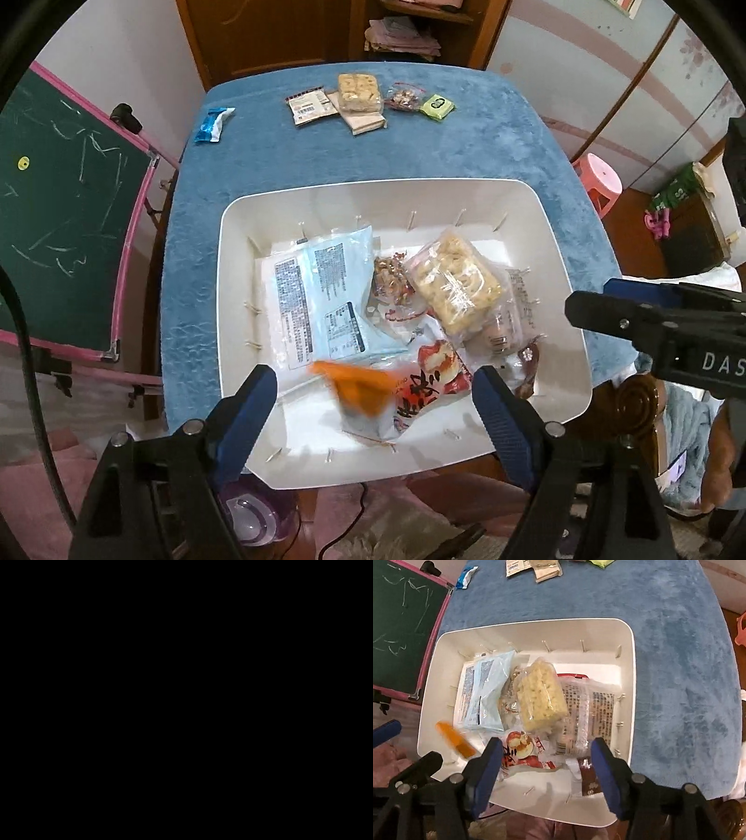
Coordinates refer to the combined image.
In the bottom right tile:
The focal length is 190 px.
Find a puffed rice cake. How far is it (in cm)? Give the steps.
Position in the image: (540, 698)
Opposite edges: (530, 666), (547, 726)
Size in the image = √((547 - 530)² + (726 - 666)²) = 62 px
Physical size ≈ 7.7 cm
Depth = focal length · physical size / size in the image = 190 · 7.7 / 62 = 23.6 cm
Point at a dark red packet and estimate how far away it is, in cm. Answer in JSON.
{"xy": [590, 776], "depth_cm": 22.9}
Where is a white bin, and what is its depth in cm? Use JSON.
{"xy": [534, 624], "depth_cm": 24.6}
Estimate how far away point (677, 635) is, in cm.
26.0
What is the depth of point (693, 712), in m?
0.229
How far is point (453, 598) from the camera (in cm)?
44.0
